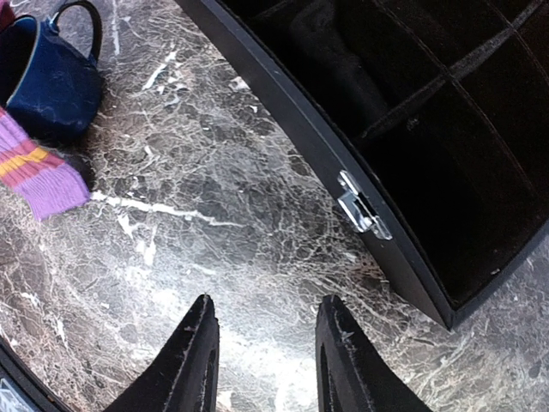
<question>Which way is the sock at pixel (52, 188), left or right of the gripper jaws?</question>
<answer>left</answer>
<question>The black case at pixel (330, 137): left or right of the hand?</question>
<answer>right</answer>
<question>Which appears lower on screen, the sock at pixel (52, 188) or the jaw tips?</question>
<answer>the jaw tips</answer>
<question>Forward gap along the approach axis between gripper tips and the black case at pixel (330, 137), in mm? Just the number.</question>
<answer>53</answer>
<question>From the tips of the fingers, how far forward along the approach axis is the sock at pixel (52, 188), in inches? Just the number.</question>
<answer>4.2</answer>
